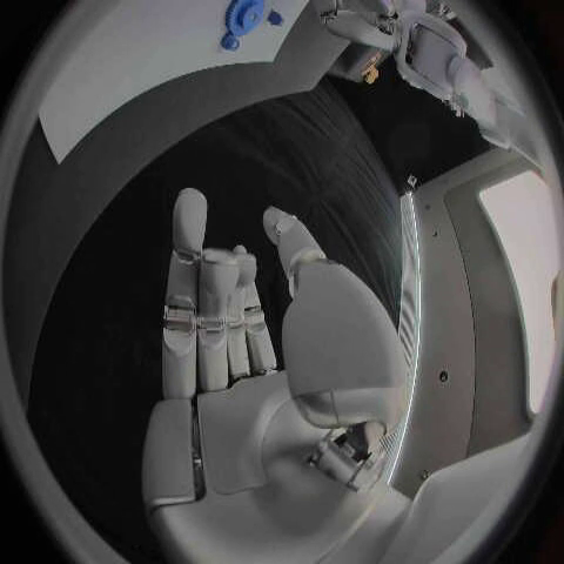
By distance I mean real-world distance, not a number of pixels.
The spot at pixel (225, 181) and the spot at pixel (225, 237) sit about 216 mm from each other.
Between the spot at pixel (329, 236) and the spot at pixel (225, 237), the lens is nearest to the spot at pixel (225, 237).
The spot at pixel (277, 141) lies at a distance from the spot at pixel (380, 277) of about 1058 mm.
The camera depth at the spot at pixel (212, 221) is 546 mm.
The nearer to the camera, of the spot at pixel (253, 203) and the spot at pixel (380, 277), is the spot at pixel (253, 203).
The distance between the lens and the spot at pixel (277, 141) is 824 mm.
